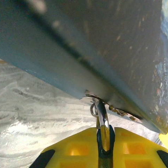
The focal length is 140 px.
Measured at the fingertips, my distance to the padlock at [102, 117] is 20 mm.
